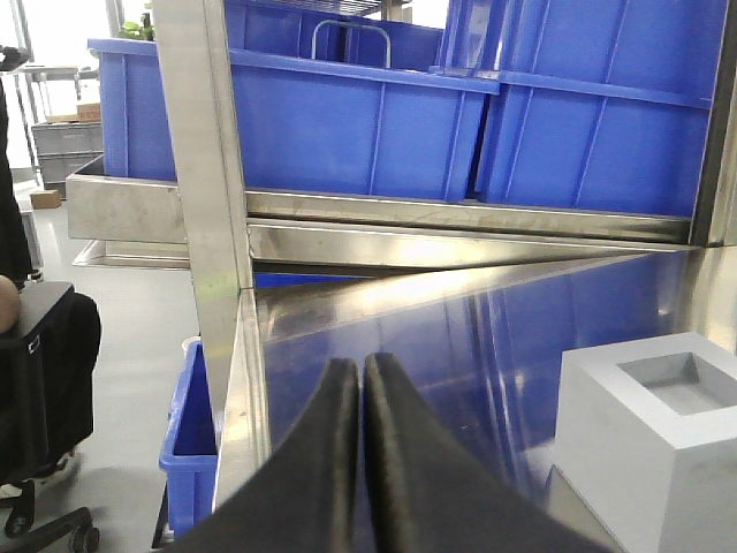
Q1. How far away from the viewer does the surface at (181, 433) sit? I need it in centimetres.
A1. 89.3

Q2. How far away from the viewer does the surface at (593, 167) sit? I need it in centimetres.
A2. 75.4

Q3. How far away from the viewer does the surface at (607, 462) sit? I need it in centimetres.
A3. 30.0

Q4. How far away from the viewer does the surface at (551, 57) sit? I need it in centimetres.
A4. 70.0

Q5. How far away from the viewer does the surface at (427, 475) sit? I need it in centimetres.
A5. 7.6

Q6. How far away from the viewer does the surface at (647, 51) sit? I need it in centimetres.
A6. 71.3

